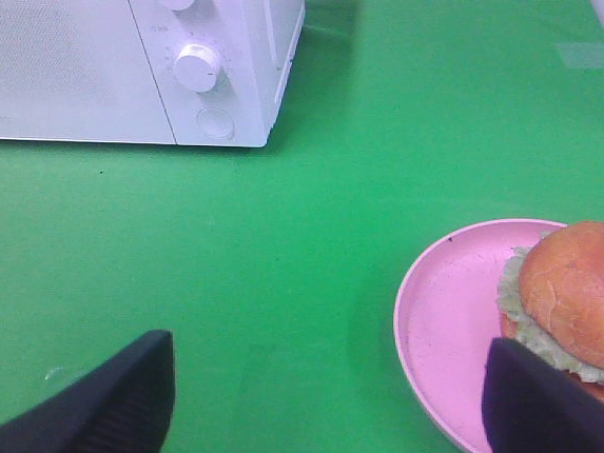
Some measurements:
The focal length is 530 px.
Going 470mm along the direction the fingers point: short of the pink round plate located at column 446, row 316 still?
No.
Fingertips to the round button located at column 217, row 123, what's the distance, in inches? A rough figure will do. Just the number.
16
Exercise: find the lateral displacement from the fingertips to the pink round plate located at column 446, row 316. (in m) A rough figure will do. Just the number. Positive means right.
0.09
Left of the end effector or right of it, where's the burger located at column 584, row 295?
right
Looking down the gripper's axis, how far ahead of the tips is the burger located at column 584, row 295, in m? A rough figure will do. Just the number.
0.14
